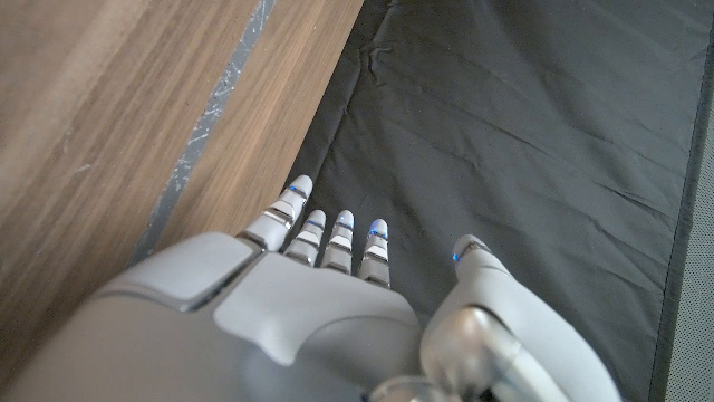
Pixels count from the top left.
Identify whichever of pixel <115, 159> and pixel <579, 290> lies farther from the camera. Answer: Pixel <579, 290>
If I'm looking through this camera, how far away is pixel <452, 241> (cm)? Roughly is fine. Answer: 47 cm
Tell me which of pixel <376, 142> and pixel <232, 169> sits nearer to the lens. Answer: Pixel <232, 169>
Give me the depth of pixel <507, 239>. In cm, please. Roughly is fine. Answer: 48 cm
